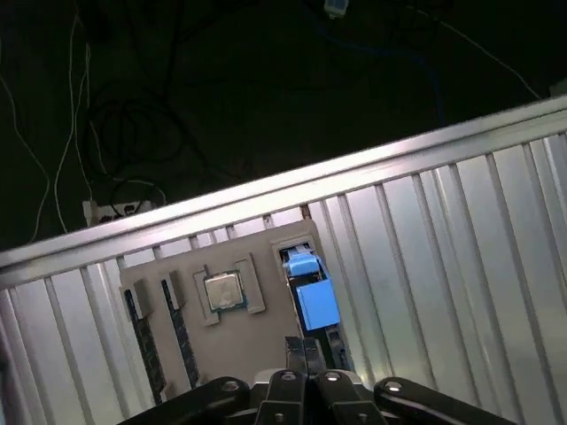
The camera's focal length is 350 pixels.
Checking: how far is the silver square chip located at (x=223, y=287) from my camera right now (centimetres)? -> 34.4 centimetres.
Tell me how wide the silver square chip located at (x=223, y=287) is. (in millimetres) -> 33 millimetres.
